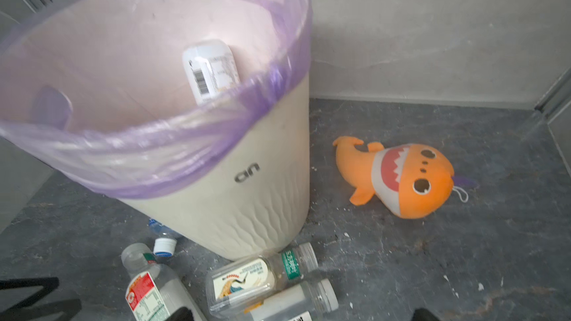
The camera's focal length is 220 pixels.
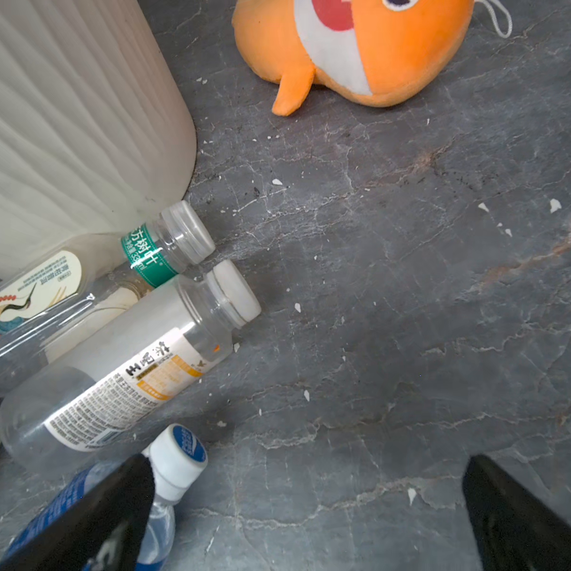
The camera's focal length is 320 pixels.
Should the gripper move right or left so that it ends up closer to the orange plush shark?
right
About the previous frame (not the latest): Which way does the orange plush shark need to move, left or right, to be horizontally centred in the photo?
left
